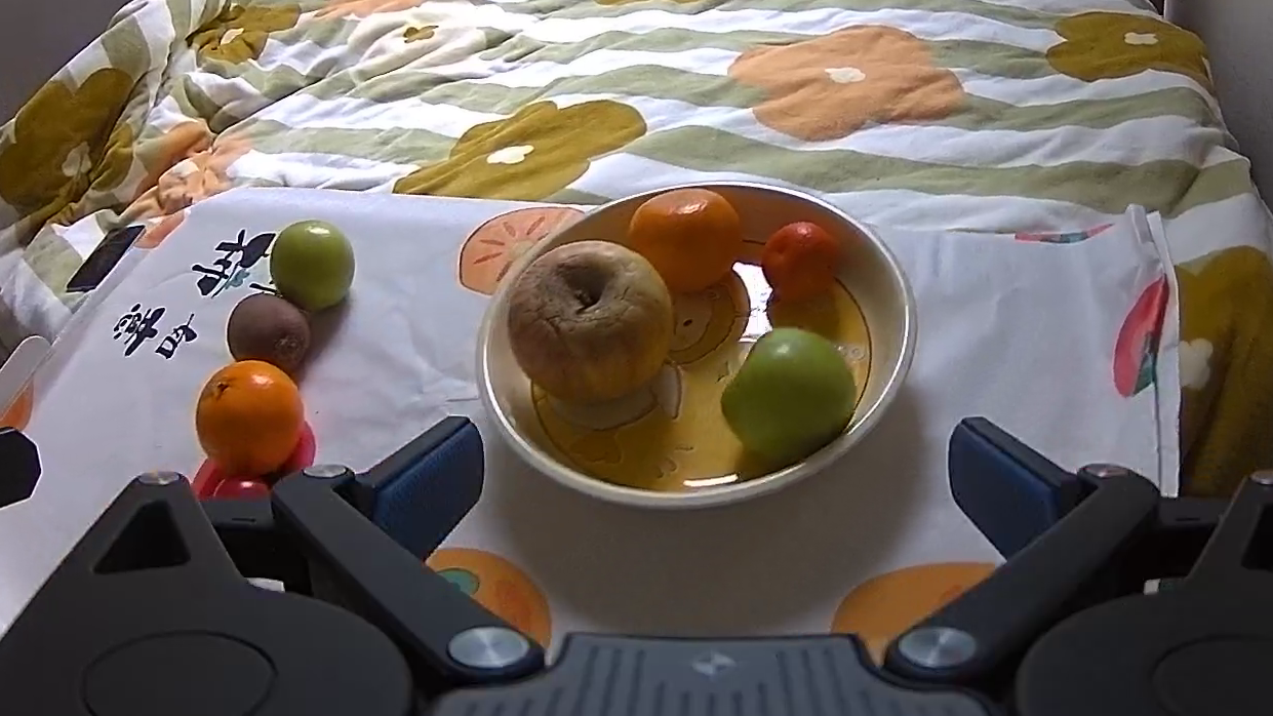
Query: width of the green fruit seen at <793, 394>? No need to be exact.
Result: I'd put it at 5cm.
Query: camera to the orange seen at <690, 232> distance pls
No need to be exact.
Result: 38cm from the camera.
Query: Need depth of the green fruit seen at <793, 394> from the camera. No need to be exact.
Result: Depth: 29cm.
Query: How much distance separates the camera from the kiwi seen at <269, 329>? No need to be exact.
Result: Its depth is about 38cm.
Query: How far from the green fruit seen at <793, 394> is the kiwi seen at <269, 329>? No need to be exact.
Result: About 29cm.
